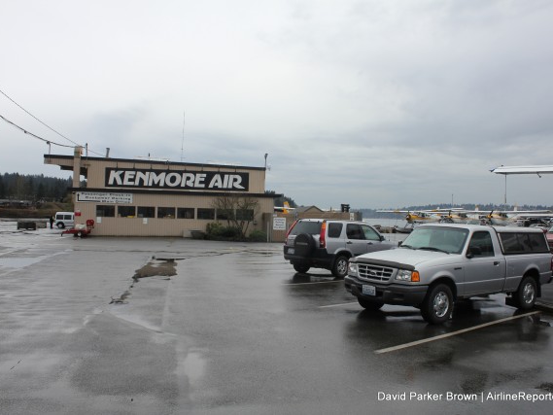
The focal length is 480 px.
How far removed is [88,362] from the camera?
6.15 m

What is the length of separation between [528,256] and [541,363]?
4352 mm

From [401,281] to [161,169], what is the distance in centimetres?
3311

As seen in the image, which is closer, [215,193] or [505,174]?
[505,174]

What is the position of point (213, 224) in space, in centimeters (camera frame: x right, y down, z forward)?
(-486, 127, 3742)

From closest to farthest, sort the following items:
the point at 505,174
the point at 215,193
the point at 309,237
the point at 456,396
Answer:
the point at 456,396
the point at 309,237
the point at 505,174
the point at 215,193

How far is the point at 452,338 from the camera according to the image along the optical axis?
7.88 metres

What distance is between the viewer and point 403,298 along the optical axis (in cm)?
852

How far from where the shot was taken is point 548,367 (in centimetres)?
646

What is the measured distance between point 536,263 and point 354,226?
20.3 feet

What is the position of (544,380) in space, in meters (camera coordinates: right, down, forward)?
(3.33, 2.15, 5.93)

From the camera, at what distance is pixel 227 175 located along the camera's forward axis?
40.3 metres

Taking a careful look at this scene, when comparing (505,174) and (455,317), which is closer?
(455,317)

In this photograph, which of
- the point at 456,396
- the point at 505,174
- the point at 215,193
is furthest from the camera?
the point at 215,193

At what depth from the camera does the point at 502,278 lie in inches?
391

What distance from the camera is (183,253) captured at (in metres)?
23.5

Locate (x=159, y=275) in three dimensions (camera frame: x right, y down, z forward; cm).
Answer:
(-355, 207, 1484)

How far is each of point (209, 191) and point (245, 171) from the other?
140 inches

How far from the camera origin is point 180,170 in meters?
39.7

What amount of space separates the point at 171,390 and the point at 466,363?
397 centimetres

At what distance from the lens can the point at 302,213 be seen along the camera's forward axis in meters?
46.3

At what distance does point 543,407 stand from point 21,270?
14.6 meters

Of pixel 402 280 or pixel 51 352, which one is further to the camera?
pixel 402 280
